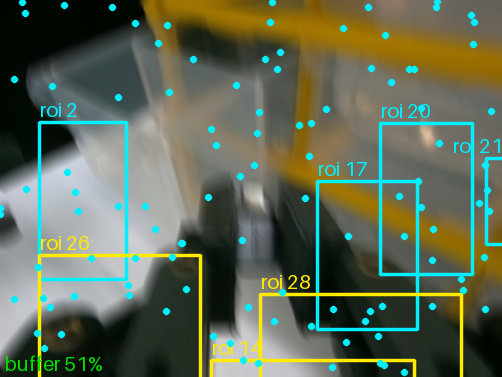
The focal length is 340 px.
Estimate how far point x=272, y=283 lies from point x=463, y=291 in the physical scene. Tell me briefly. Estimated: 14.8 centimetres.
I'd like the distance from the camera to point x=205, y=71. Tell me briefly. About 20.2 centimetres from the camera.
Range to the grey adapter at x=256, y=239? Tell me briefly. Somewhere near 9.0 centimetres.
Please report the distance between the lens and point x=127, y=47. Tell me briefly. Estimated at 22.9 centimetres.
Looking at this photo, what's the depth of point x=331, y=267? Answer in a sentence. I'd say 7.7 centimetres.
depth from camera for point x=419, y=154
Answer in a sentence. That's 18.5 centimetres.
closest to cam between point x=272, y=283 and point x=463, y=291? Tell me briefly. Looks like point x=463, y=291.
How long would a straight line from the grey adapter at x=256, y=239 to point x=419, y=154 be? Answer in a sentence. It's about 13.2 centimetres.
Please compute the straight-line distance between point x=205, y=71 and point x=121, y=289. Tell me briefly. Somewhere around 21.1 centimetres.
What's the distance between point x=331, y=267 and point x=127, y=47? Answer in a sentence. The distance is about 21.7 centimetres.
